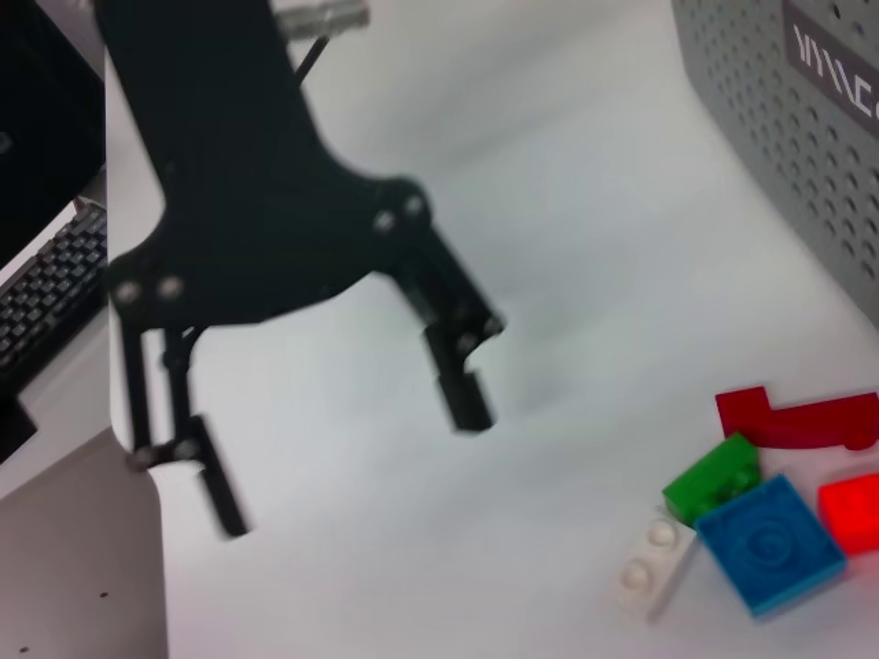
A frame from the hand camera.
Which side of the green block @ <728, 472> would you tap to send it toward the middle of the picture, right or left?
right
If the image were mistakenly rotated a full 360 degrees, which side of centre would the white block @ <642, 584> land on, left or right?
right
